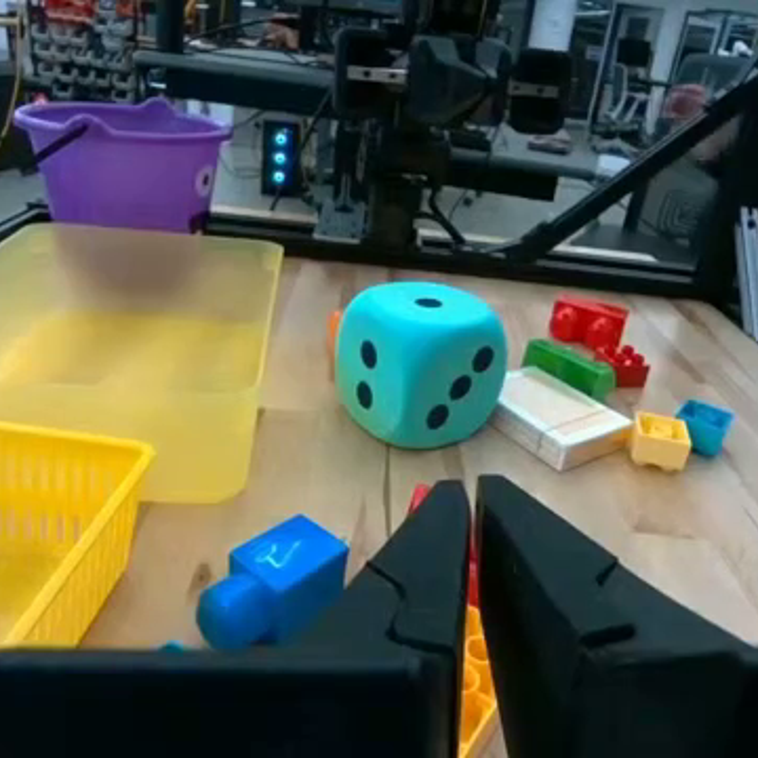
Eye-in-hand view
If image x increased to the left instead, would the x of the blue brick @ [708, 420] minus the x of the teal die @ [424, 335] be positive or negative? negative
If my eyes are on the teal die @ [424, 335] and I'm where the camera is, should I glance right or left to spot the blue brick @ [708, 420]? right
